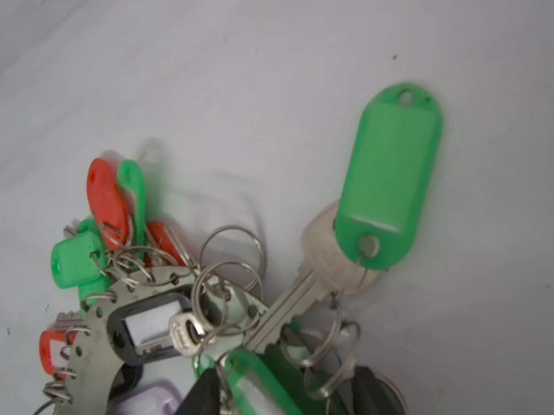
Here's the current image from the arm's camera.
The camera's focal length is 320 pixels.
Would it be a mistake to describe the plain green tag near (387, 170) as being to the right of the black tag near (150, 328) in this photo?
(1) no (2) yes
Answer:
(1)
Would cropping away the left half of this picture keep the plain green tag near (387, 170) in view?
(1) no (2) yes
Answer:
(2)
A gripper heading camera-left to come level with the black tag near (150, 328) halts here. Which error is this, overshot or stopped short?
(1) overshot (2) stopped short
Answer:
(2)
